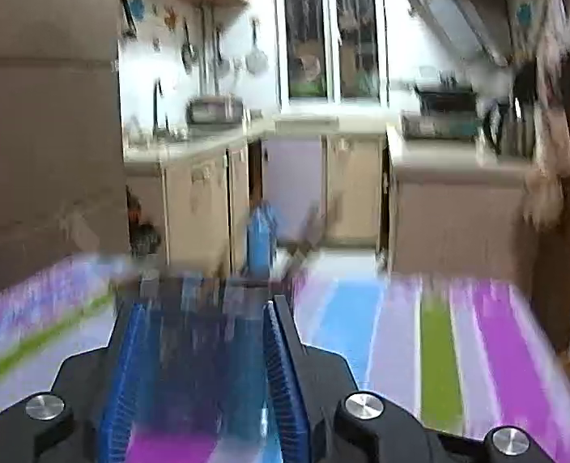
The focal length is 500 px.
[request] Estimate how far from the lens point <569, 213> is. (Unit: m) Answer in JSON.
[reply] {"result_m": 1.29}
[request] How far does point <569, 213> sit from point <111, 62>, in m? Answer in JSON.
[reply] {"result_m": 1.36}
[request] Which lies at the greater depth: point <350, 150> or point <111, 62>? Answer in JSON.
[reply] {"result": "point <350, 150>"}
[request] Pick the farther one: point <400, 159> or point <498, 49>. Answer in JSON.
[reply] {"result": "point <498, 49>"}
